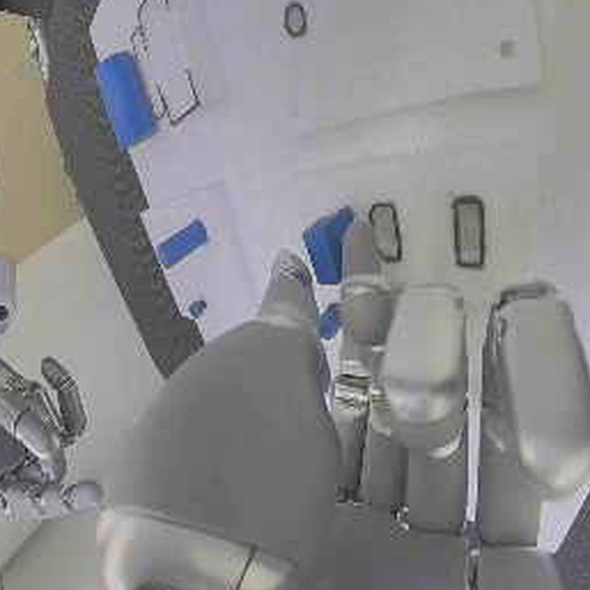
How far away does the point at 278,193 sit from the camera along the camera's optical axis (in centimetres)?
17.4

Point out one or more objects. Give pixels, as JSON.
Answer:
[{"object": "blue peg", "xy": [334, 244]}]

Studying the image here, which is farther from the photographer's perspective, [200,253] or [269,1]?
[200,253]

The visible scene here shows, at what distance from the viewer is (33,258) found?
1.119 meters

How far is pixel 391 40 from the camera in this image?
0.312 feet

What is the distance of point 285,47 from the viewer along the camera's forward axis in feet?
0.411

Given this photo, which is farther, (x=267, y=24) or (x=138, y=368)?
(x=138, y=368)

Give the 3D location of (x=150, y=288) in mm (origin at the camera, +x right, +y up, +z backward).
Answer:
(-209, 10, -424)

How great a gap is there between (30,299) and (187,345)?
1.222 meters

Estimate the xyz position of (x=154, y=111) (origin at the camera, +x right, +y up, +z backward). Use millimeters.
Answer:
(-105, 112, -209)

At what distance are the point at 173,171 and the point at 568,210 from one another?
0.259 metres

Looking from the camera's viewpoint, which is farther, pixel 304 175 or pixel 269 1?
pixel 304 175

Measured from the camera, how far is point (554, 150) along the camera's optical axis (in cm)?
7.9

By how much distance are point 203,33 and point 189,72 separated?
0.021 meters

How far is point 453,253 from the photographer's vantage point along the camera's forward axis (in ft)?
0.377

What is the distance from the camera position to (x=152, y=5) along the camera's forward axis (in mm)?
148

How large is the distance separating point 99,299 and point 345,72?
1.554 meters

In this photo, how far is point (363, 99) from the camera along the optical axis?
0.113 metres
